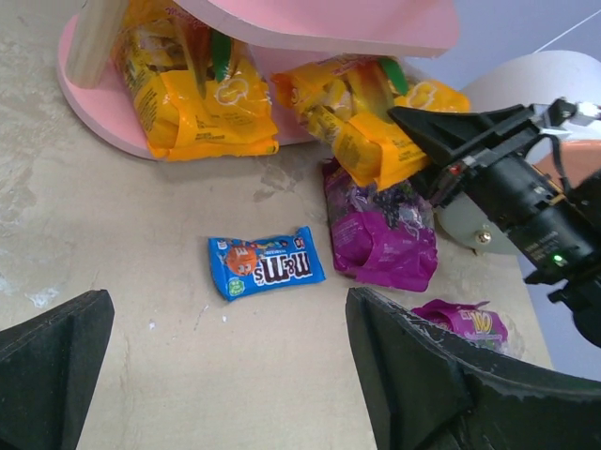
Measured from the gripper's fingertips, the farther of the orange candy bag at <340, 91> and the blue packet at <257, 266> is the orange candy bag.
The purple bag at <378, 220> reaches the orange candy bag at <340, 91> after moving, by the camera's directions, 5.6 cm to the left, 12.8 cm up and 5.6 cm back.
